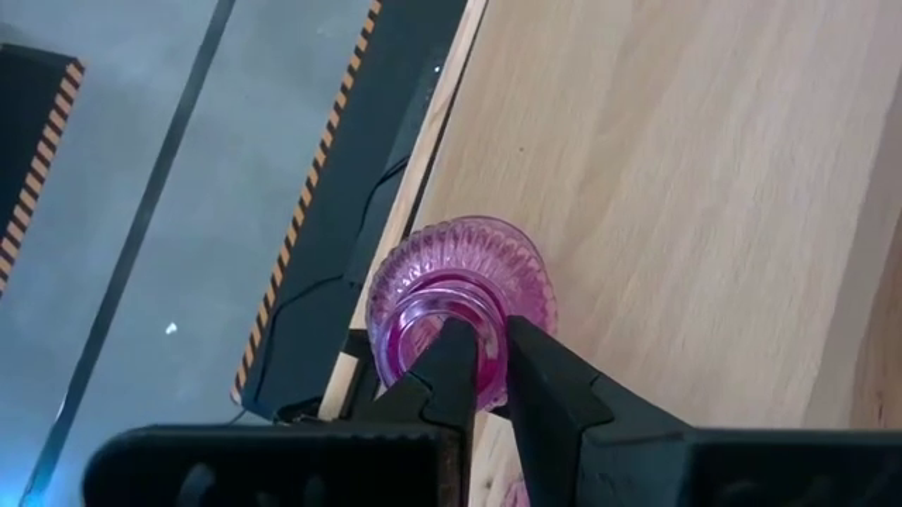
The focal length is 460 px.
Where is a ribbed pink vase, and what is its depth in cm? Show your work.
Pixel: (461, 272)
Opposite edges: (372, 285), (554, 329)
Apparent span = sqrt((554 - 372)^2 + (329 - 285)^2) = 187 px
Actual span ≈ 5.5 cm
Distance from the camera = focal length * actual span / apparent span = 460 * 5.5 / 187 = 13.5 cm
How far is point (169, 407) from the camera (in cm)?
144.4
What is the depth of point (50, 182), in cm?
170.0
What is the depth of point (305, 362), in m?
1.310
